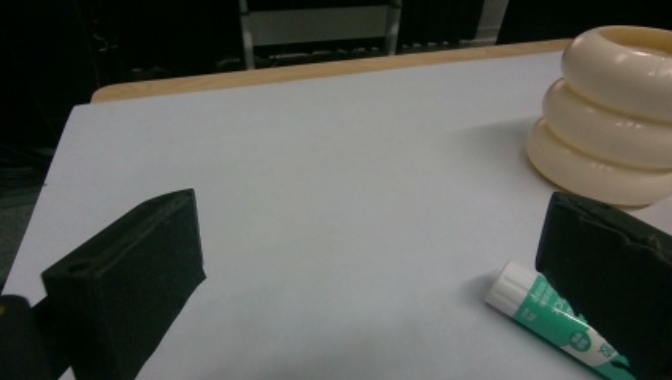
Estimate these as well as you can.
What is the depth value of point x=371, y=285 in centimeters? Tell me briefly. About 18.5 cm.
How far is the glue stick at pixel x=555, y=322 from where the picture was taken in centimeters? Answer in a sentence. It's about 15.2 cm away.
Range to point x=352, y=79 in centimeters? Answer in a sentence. I'd say 39.7 cm.
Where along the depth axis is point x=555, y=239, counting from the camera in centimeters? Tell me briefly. 8.1 cm from the camera.
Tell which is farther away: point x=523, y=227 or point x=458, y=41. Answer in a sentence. It would be point x=458, y=41.
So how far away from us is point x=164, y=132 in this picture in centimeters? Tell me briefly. Close to 29.6 cm.
